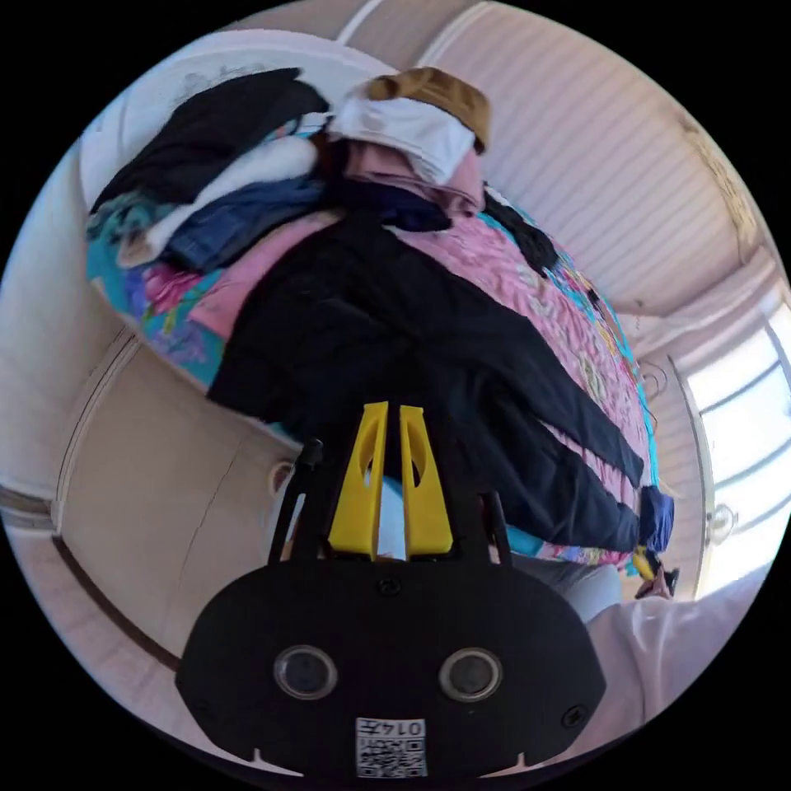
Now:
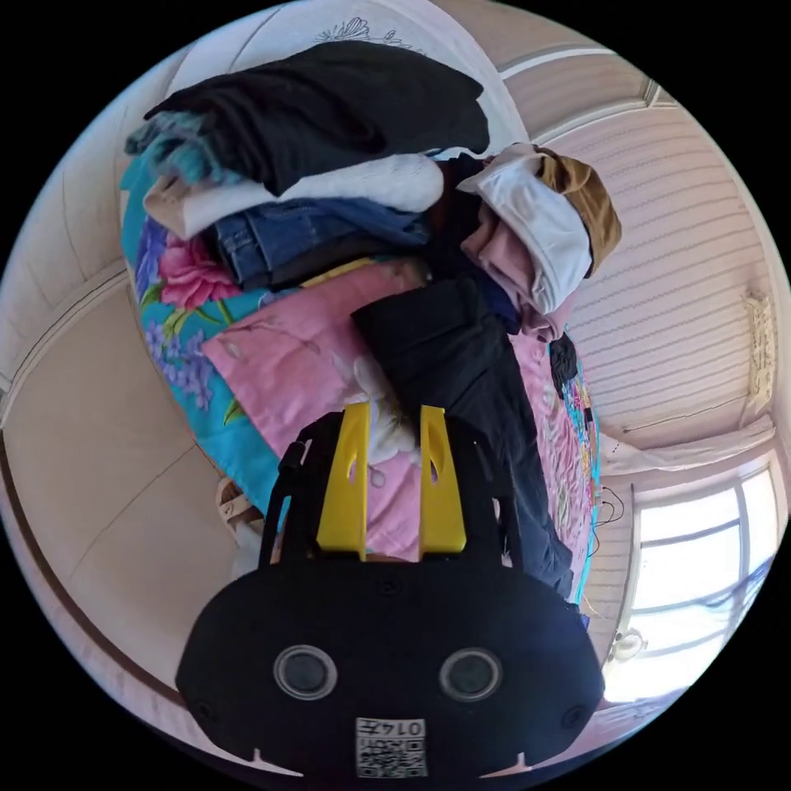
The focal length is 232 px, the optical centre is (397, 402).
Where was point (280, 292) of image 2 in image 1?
[229, 265]
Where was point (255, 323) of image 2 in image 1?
[219, 286]
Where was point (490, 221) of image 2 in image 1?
[357, 147]
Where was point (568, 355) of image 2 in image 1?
[540, 242]
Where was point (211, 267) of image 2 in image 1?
[179, 275]
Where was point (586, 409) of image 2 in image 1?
[588, 292]
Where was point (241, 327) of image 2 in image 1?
[211, 292]
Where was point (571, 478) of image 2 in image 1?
[592, 351]
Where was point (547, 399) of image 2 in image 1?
[525, 279]
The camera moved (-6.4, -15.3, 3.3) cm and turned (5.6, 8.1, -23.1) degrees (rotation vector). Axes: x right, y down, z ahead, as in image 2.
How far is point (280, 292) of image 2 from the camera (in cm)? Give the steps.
In image 1: (229, 265)
Lens distortion: too large to triangulate
Estimated depth ≈ 21.8 cm
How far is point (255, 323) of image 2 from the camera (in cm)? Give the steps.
In image 1: (219, 286)
Lens distortion: too large to triangulate
Estimated depth ≈ 19.2 cm
